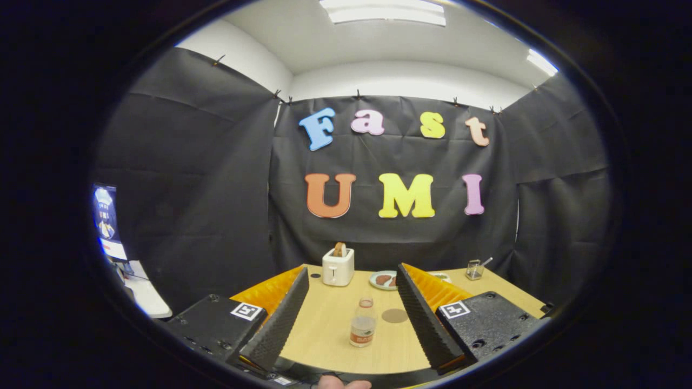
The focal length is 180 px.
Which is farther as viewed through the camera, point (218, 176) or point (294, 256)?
point (294, 256)

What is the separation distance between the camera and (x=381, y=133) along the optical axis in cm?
106.9

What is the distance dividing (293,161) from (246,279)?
93.3 centimetres

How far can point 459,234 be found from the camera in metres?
0.954

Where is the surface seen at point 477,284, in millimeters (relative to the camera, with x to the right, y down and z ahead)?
(604, 461, 599)

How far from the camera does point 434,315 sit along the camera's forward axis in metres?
0.072

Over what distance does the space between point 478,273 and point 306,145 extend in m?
1.372

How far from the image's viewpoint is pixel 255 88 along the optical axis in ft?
2.997

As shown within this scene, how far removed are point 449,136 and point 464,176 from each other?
341 mm

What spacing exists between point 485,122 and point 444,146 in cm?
56.0

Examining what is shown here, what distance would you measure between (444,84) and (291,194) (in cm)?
191.2

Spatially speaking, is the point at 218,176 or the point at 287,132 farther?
the point at 287,132

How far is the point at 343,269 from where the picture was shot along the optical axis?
73.9 cm

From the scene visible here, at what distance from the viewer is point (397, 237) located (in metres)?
0.987

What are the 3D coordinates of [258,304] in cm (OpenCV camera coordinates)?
(-5.9, 7.5, 8.2)

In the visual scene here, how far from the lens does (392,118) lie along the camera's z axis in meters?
1.073

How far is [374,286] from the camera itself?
2.371 ft

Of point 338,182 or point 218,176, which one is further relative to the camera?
point 338,182

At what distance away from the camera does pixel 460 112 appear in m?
1.025

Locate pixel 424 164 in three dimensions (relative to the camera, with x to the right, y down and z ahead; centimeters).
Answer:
(45.2, -26.7, 102.9)

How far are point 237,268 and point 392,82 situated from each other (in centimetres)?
220.0
